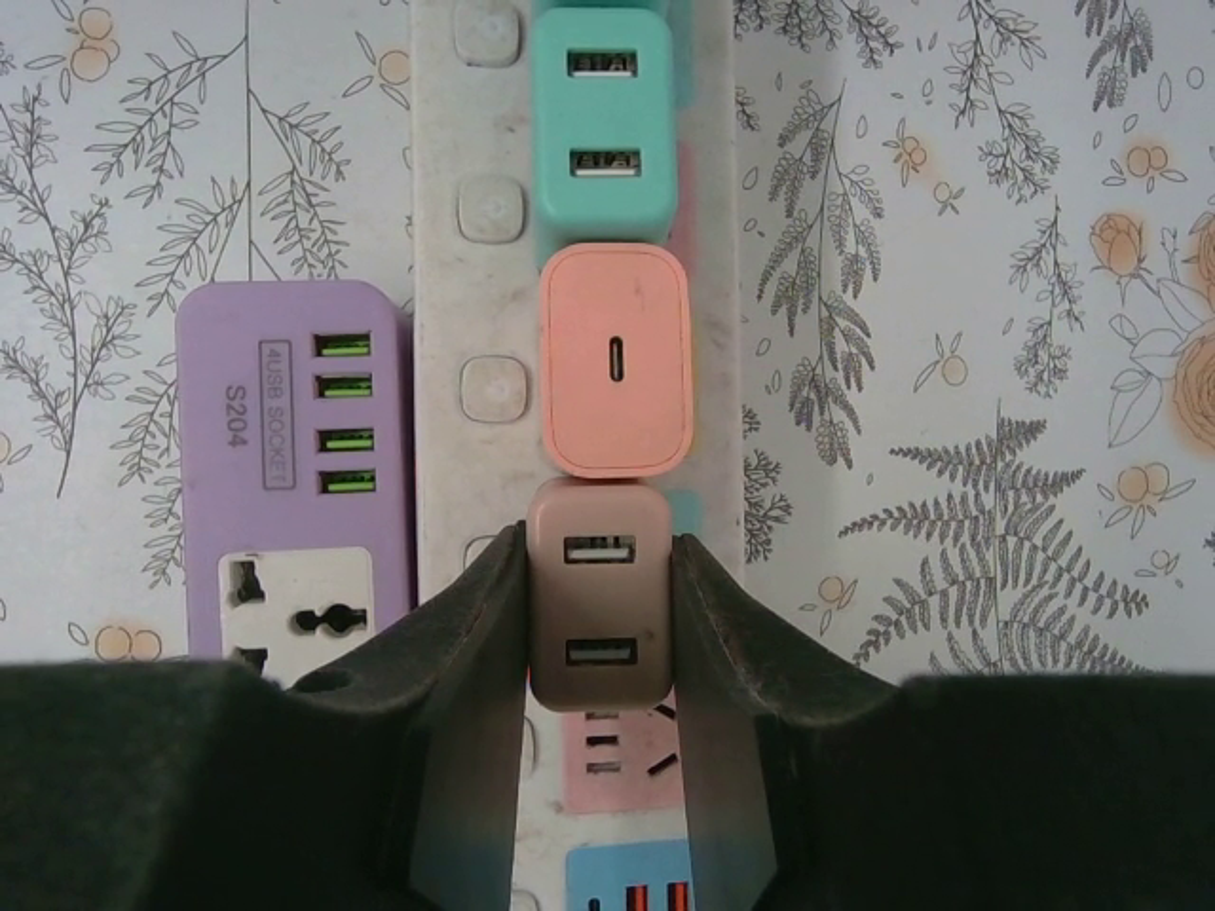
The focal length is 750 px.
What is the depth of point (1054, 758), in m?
0.032
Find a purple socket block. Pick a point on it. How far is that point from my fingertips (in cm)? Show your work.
Where the fingertips would meet: pixel (602, 548), depth ≈ 14.9 cm
Purple socket block: pixel (295, 475), depth ≈ 16.8 cm
Ahead = object depth - fingertip depth = 16.8 - 14.9 = 1.9 cm
Right of the fingertips ≈ -7.0 cm
Down from the fingertips ≈ -1.4 cm
Straight-line distance = √(ahead² + right² + down²) = √(1.9² + (-7.0)² + (-1.4)²) = 7.4 cm
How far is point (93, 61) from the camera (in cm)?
19.2
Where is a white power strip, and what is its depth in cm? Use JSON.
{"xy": [485, 190], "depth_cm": 17.3}
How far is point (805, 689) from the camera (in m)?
0.073
